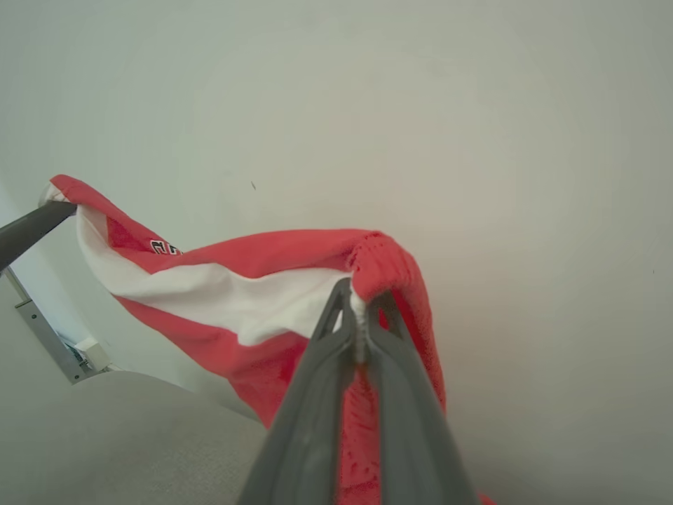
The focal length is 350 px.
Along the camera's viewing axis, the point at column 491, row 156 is twenty-five centimetres out.
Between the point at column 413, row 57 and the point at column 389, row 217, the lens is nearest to the point at column 413, row 57.
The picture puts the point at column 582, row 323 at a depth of twenty-four centimetres.
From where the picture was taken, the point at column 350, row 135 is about thirty-three centimetres away.
